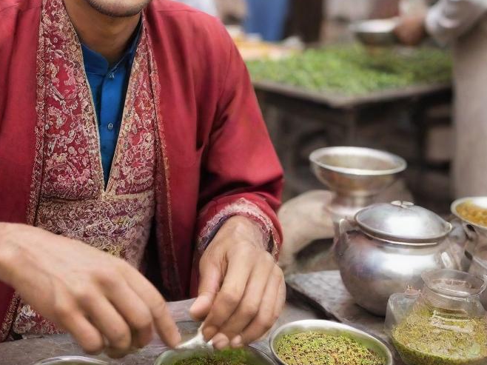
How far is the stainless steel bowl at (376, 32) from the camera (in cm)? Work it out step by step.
Endpoints: (350, 29), (396, 28)
True size ≈ 32.0 cm
Apparent size = √((396 - 350)² + (29 - 28)²) = 46 px
Focal length ≈ 680 px
Distance = focal length × true size / apparent size = 680 × 32.0 / 46 = 473.0 cm
